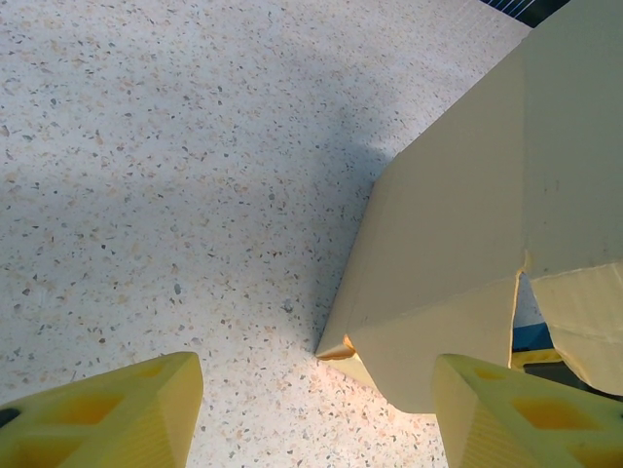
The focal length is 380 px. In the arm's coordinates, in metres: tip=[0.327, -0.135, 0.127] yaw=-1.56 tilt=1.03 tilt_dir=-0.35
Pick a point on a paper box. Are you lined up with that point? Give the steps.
Paper box: at (507, 189)
Where the gripper would land if lowered straight down: (195, 395)
Gap right in the picture ≈ 0.069 m
Gap up in the picture ≈ 0.065 m
Picture right, in the arm's axes = (cos(yaw), sin(yaw)) = (cos(-1.56), sin(-1.56)) = (0.011, -1.000)
Picture up, in the arm's axes = (-sin(yaw), cos(yaw)) = (1.000, 0.011)
Move = gap right × picture right + gap up × picture up = 0.069 × (0.011, -1.000) + 0.065 × (1.000, 0.011) = (0.066, -0.068) m
Goal = tip + move = (0.327, -0.135) + (0.066, -0.068) = (0.393, -0.203) m
Distance to move = √(0.066² + (-0.068)²) = 0.095 m
Lined up (within 0.02 m)? 0.095 ≥ 0.02, so no
